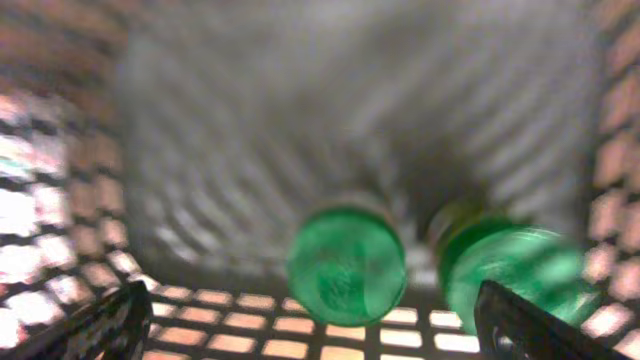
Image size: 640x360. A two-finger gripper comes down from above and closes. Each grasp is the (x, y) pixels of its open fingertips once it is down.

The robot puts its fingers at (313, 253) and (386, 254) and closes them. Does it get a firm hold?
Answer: No

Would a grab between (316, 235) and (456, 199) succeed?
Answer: No

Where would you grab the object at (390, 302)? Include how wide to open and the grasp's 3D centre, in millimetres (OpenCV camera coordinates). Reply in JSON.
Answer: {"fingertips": [[283, 239], [418, 269]], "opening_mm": 86, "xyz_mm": [20, 47, 202]}

